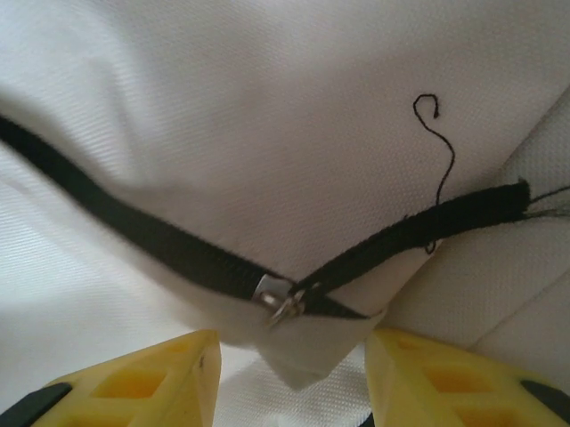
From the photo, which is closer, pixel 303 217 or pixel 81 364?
pixel 303 217

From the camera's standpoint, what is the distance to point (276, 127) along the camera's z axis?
0.090 m

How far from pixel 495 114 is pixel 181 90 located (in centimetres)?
7.8

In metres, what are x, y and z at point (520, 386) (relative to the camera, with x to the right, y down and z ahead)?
(0.041, 0.030, 0.061)

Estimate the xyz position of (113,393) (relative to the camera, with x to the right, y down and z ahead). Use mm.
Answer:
(-34, 35, 68)

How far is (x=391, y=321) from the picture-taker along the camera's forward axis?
0.308 feet

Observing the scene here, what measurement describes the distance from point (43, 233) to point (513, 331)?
140 millimetres

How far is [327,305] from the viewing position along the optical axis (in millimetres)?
92

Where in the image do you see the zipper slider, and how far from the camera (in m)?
(278, 298), 0.093 m

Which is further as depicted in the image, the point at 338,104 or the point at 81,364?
the point at 81,364

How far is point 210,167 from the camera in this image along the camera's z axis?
0.094 meters

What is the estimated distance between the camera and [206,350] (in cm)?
8.1

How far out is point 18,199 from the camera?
0.110m

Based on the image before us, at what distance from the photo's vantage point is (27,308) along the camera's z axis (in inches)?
4.82

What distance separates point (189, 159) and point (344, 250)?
0.048 m

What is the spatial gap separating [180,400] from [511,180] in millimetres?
86

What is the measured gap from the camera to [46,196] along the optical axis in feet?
0.343
